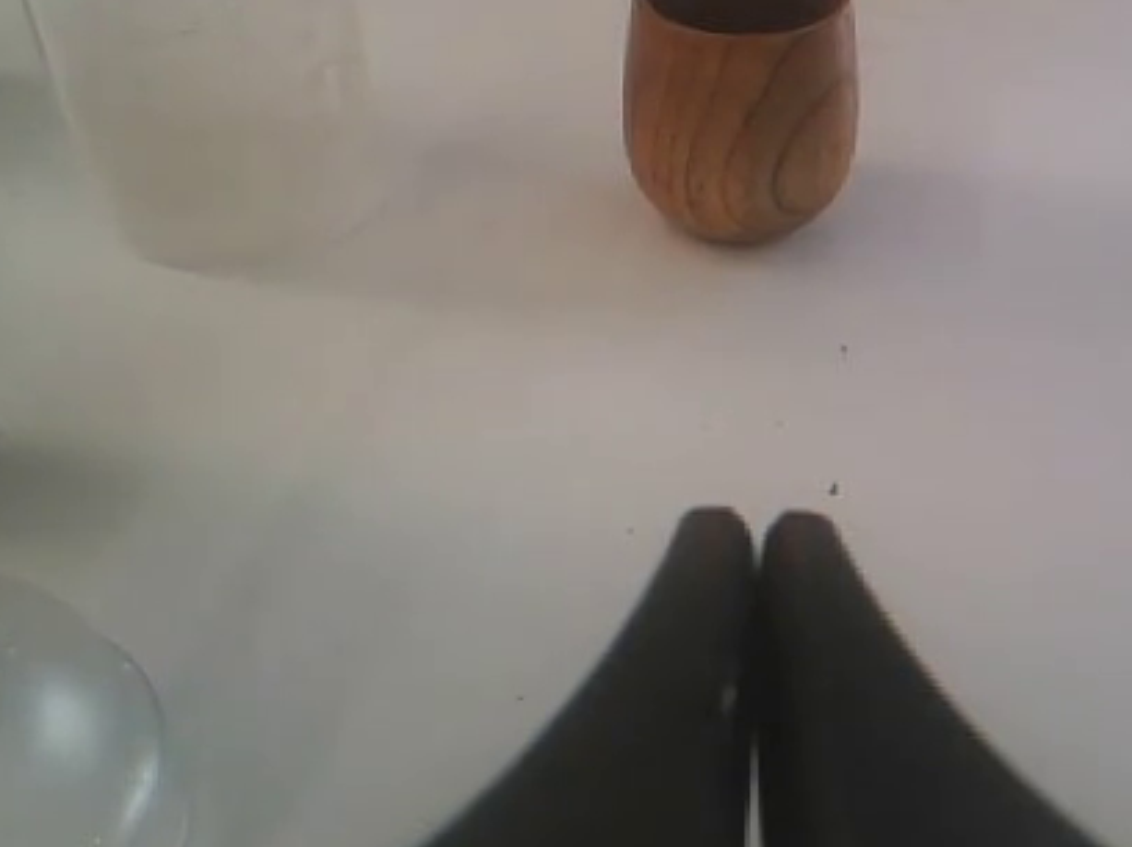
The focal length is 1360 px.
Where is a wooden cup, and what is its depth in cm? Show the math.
Position in the image: (740, 95)
Endpoints: (624, 95), (859, 95)
Size in pixels = 859 - 624 = 235 px
Actual size ≈ 7.3 cm
Distance from the camera = focal length · actual size / size in pixels = 1360 · 7.3 / 235 = 42.2 cm
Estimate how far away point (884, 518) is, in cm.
34.6
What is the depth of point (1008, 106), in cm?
52.5
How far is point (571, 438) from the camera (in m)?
0.368
